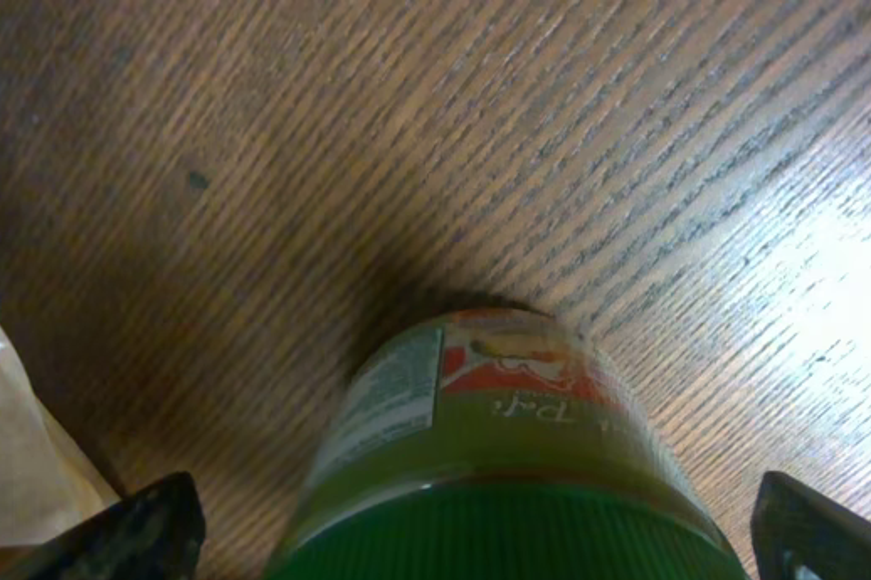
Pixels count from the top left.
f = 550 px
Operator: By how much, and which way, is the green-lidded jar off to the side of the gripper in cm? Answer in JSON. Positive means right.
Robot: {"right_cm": 0.2}
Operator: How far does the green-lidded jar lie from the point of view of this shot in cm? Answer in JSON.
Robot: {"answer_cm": 5.9}
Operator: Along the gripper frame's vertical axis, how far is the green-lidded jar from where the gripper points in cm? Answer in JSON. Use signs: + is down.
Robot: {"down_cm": -2.8}
